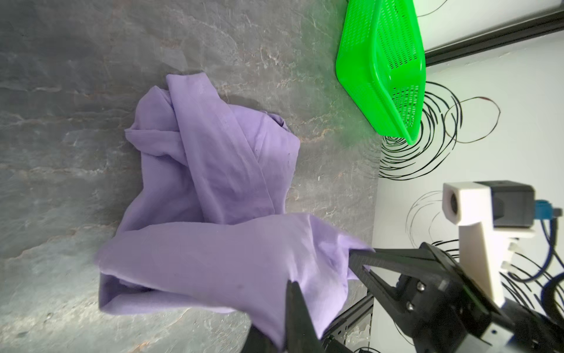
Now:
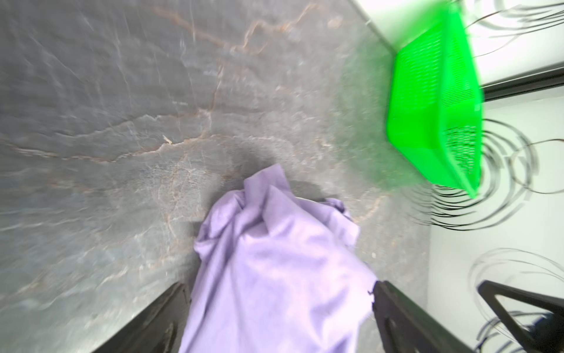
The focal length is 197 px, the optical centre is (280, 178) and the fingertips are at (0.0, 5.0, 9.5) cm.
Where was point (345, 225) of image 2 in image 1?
[285, 135]
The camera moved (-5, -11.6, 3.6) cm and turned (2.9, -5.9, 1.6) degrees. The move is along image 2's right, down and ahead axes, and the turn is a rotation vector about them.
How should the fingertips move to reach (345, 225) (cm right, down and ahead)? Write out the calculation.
In image 1: (285, 135)
Lens distortion: small
With the camera's turn undone = (285, 135) rotated by (-2.9, 5.9, -1.6) degrees = (304, 145)
Disparity in y = 145 − 225 = -80 px
Pixels from centre = 145 − 178 = -33 px
Depth = (focal length × move down − pixels from centre × move ahead) / disparity = (197 × (-11.6) − (-33) × 3.6) / (-80) = (-2285.2 − (-118.8)) / (-80) = -2166.4 / (-80) = 27.1 cm
Right of the camera ≈ 9.0 cm
Down from the camera ≈ 6.0 cm
From the fingertips = (right, down, depth) − fingertips = (9.0, 6.0, 27.1) − (0.0, 5.0, 9.5) = (9.0, 1.0, 17.6) cm
Would closing now pinch that exact spot? no
